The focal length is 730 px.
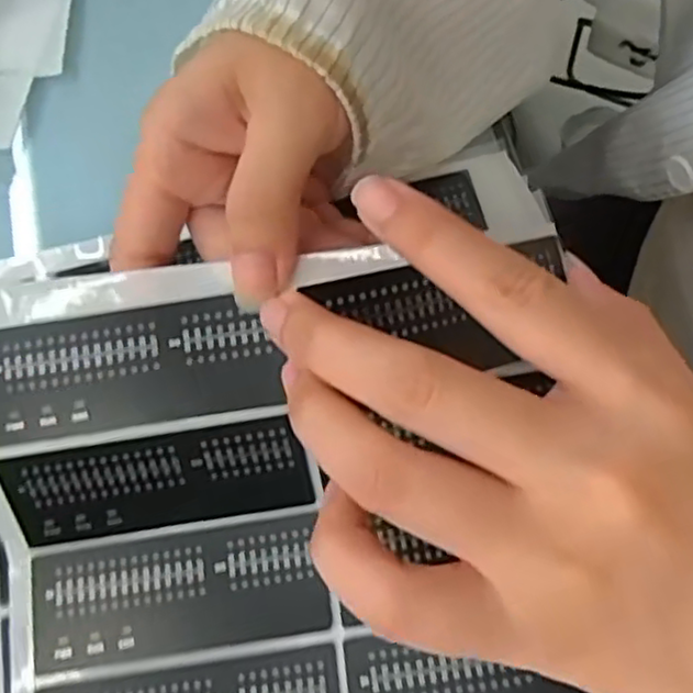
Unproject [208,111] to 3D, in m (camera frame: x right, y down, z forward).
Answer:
(-0.040, -0.070, 0.209)

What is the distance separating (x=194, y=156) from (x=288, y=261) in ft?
0.139

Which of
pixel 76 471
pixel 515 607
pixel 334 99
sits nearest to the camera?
pixel 515 607

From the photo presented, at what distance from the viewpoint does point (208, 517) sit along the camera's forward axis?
9.65 inches

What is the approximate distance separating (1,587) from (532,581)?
0.603ft

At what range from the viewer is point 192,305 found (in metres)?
0.225

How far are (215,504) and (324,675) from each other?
0.061 metres

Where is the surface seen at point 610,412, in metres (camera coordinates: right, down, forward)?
(0.055, 0.013, 0.152)

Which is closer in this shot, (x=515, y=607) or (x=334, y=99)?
(x=515, y=607)

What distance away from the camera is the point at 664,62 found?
40.8cm

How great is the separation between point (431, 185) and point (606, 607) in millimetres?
169

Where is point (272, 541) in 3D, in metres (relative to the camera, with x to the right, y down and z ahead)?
(-0.023, 0.061, 0.243)

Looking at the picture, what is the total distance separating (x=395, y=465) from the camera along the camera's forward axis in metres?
0.159

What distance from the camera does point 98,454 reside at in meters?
0.231

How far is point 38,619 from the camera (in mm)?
246

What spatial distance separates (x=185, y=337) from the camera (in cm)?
22.5

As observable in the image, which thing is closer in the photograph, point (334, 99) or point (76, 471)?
point (334, 99)

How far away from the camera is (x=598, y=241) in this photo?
0.458 m

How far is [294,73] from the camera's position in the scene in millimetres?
201

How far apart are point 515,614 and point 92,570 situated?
149 millimetres

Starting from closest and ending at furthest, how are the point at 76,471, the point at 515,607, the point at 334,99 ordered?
the point at 515,607, the point at 334,99, the point at 76,471

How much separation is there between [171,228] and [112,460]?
7.4 cm
